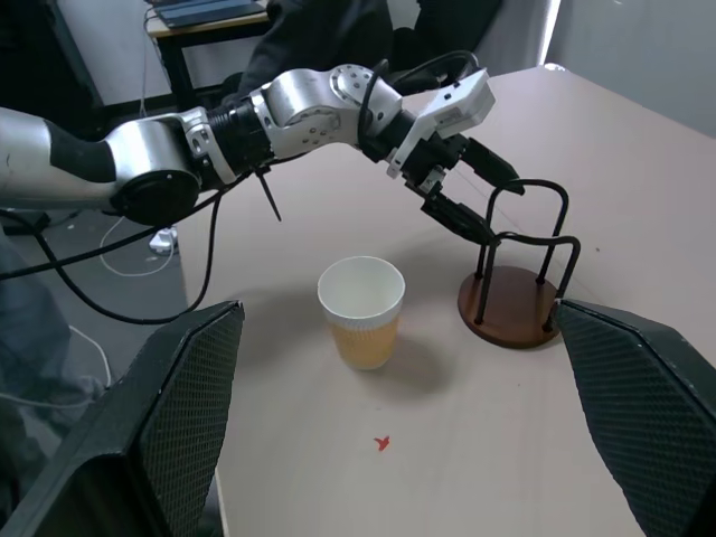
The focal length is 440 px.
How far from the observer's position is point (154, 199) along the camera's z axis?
35.0 cm

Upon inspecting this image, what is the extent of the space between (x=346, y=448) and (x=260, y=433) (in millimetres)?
71

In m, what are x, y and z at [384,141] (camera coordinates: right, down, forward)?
(0.028, -0.111, 0.387)

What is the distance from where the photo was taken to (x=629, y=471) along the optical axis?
0.250 ft

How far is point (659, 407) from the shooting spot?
69 millimetres

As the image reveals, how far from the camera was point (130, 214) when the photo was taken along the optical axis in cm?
35.4

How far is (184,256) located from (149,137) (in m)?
0.20

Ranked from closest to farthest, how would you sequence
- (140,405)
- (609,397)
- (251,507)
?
(140,405), (609,397), (251,507)

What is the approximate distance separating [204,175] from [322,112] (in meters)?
0.11

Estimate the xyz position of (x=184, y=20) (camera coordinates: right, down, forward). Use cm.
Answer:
(-46.1, -68.2, 120.2)

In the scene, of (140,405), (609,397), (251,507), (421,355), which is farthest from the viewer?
(421,355)

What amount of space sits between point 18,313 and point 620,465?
93.4 cm

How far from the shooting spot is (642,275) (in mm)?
458

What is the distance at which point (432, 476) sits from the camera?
1.063 ft

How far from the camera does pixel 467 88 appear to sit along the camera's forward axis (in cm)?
33.8

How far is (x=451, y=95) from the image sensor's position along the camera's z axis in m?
0.35

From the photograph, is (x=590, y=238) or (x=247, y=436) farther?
(x=590, y=238)

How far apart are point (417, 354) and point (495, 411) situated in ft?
0.27

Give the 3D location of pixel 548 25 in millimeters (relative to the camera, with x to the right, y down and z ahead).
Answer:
(578, -716, 1284)

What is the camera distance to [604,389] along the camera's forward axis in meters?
0.08

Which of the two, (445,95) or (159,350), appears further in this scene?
(445,95)

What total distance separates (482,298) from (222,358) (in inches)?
13.80

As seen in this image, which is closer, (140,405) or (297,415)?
(140,405)
